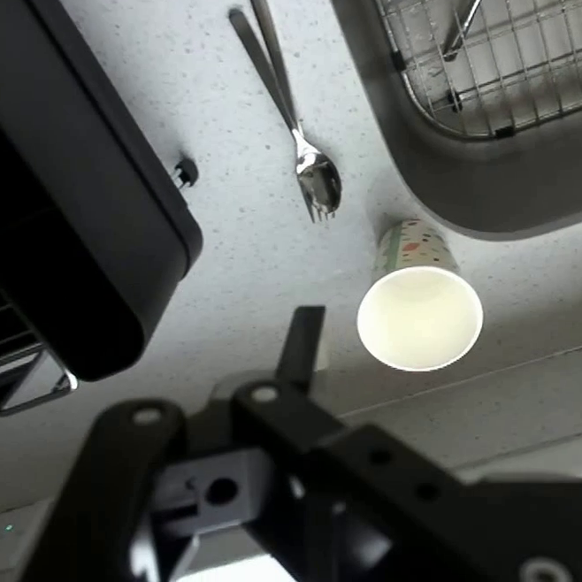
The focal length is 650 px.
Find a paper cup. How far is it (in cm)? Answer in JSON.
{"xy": [419, 309], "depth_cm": 47.2}
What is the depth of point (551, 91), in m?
0.721
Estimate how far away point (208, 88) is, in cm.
49.2
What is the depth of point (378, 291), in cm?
45.6
